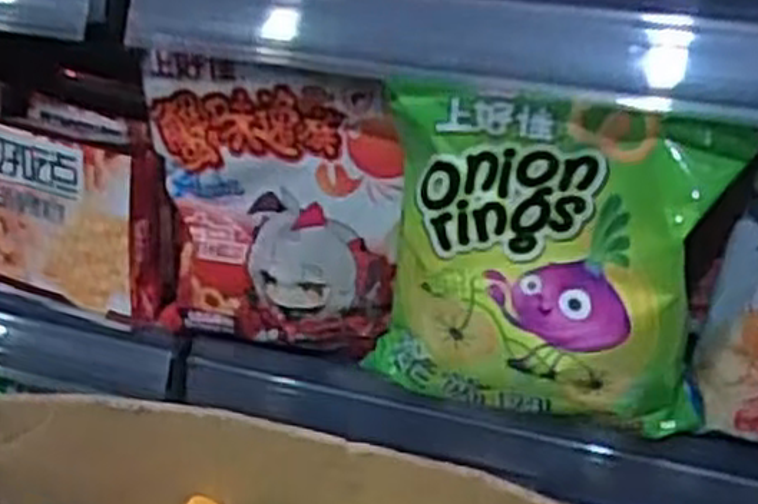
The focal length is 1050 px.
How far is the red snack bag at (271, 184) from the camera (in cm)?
58.9
